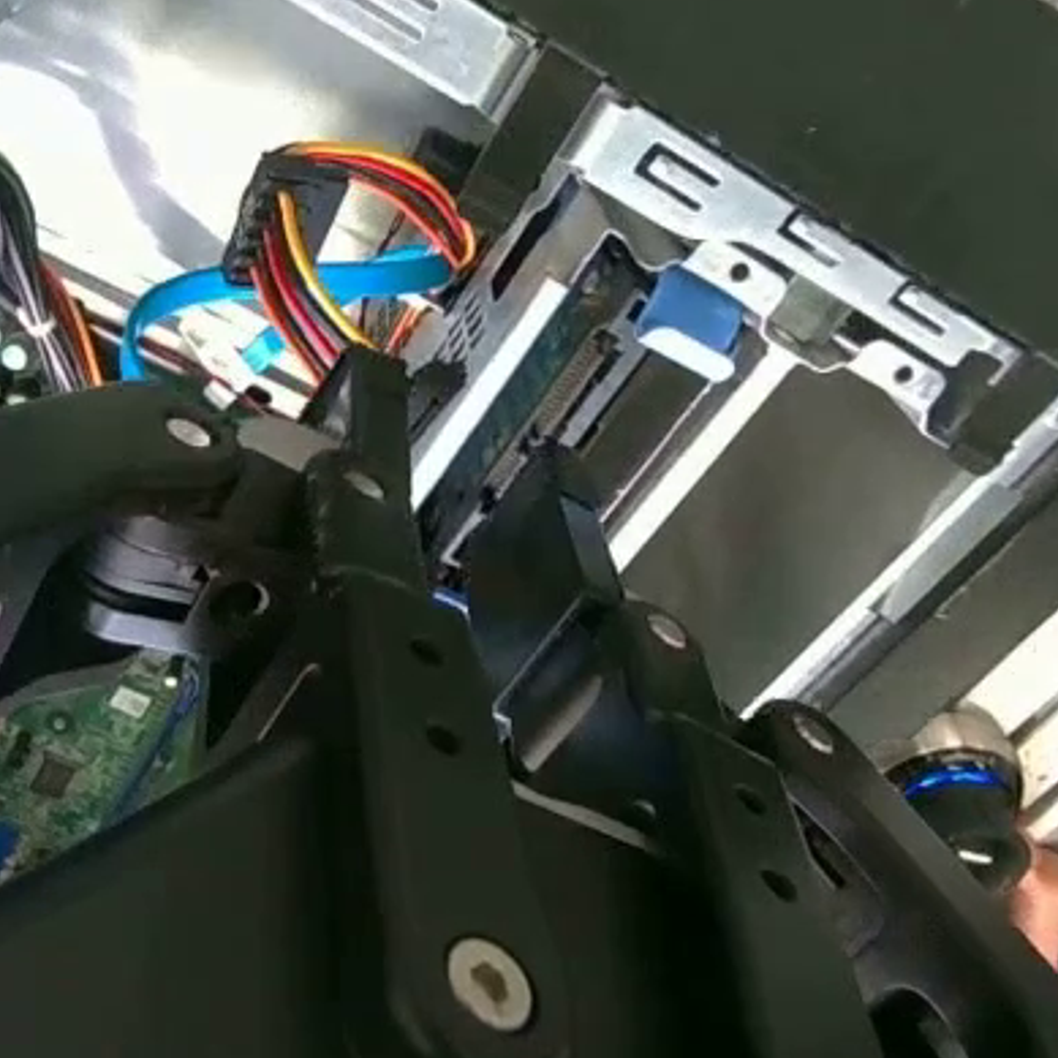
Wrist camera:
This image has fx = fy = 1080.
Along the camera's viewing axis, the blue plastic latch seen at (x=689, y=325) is 175mm out.
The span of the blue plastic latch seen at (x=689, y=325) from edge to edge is 17mm.
